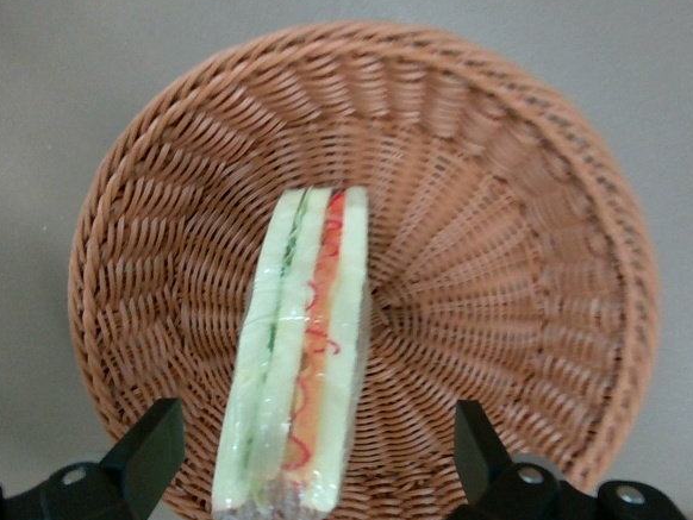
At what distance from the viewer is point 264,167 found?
25.9 centimetres

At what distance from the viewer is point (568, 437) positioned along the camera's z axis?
0.789ft

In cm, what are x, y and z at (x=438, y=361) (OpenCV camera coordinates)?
(5.4, 5.9, 27.0)

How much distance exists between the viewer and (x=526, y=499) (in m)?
0.095

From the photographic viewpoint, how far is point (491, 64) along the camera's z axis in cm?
19.6

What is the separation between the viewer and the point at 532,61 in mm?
247

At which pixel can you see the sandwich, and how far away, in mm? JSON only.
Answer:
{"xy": [297, 354], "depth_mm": 191}

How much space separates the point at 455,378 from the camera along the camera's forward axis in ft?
0.890

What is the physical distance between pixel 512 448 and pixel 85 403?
0.278m

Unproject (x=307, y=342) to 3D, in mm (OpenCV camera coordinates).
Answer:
(-16, 34, 194)

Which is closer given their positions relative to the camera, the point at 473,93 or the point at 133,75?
the point at 473,93

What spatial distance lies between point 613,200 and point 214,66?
18.9cm

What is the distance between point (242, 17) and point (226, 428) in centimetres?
21.4

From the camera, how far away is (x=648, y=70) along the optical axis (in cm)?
24.3

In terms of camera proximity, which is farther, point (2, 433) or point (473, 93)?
point (2, 433)

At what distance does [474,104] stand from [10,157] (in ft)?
0.898

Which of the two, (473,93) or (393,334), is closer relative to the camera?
(473,93)

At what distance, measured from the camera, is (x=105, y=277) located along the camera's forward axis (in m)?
0.246
